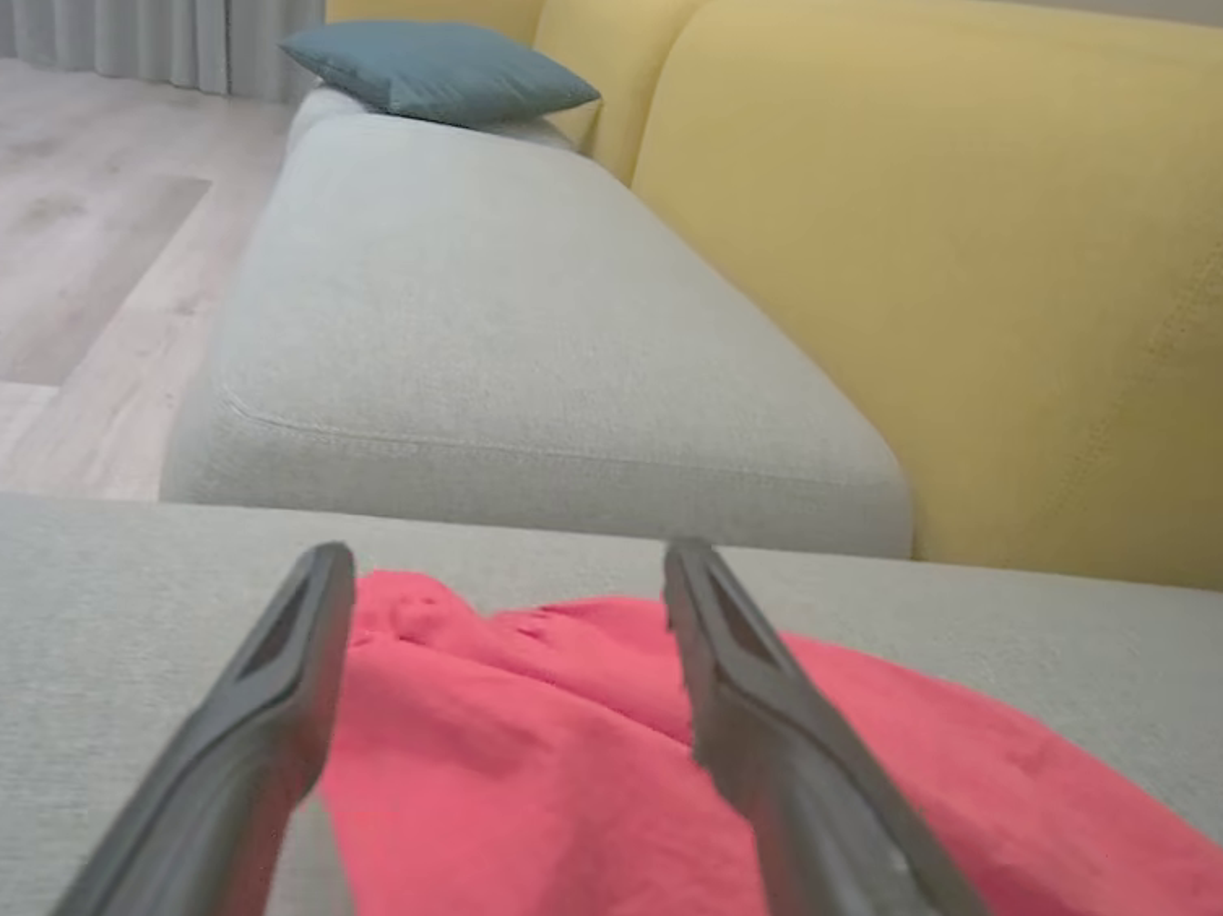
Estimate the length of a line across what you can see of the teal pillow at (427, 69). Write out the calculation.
Real size ≈ 64.7 cm
Endpoints: (282, 49), (597, 94)
Size in the image = √((597 - 282)² + (94 - 49)²) = 318 px
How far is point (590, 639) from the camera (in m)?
0.23
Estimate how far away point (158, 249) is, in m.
1.61
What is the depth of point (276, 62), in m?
3.19
